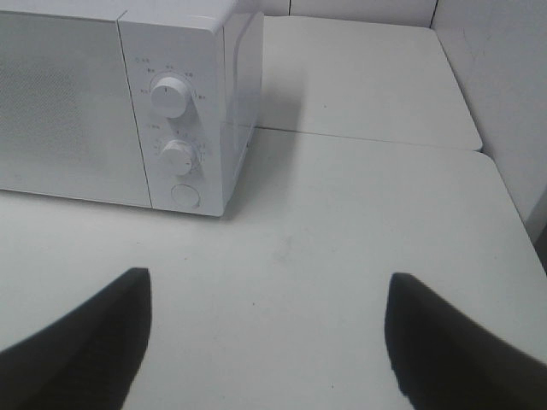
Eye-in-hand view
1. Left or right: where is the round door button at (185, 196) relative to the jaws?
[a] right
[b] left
b
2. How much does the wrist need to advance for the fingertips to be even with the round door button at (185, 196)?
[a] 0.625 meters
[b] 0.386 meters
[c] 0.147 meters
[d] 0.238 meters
b
